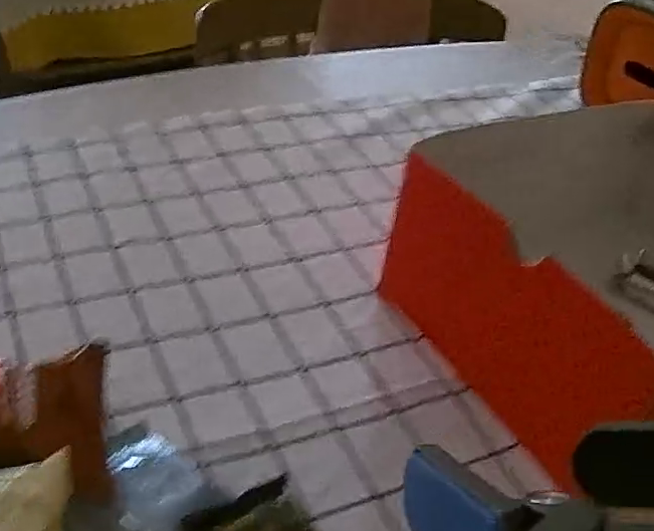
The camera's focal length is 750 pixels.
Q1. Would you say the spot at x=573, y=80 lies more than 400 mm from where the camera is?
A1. Yes

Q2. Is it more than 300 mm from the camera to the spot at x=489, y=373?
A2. Yes

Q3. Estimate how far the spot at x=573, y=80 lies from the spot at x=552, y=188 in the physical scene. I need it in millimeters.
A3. Approximately 372 mm

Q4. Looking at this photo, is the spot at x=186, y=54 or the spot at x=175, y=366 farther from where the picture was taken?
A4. The spot at x=186, y=54

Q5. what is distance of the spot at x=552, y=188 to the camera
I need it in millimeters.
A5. Approximately 551 mm

